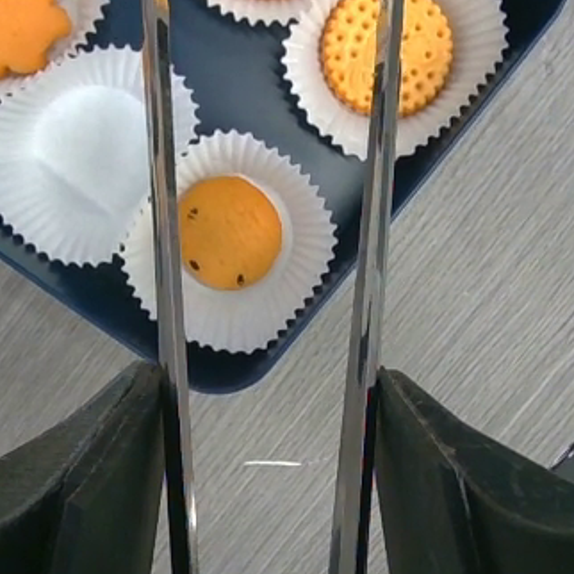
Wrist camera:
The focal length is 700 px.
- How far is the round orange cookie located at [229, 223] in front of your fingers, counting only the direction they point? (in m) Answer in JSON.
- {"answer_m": 0.108}
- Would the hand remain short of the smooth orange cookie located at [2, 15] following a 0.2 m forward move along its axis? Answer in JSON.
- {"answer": false}
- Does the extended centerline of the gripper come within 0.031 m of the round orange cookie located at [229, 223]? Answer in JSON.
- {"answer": false}
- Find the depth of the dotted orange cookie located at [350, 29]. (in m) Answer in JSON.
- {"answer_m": 0.250}
